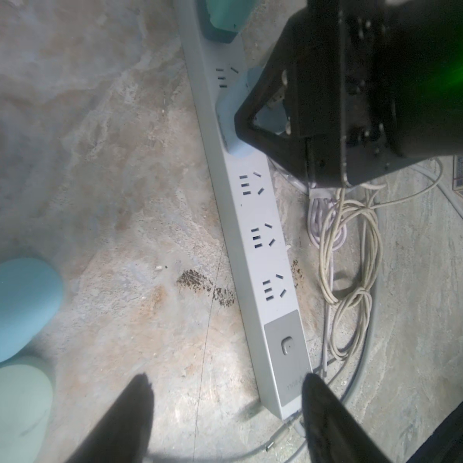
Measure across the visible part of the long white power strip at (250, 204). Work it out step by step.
Actual size ≈ 5.1 cm
Edges: (219, 211), (275, 199)
Size in the image = √((275 - 219)² + (211 - 199)²) = 57 px
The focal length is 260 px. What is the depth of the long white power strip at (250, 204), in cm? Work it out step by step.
Distance from the camera = focal length × actual size / size in the image = 260 × 5.1 / 57 = 23.3 cm
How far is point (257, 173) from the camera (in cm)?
22.4
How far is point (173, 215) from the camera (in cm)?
21.7
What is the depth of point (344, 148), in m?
0.100
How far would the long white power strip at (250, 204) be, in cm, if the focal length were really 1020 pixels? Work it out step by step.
Distance from the camera = focal length × actual size / size in the image = 1020 × 5.1 / 57 = 91.3 cm
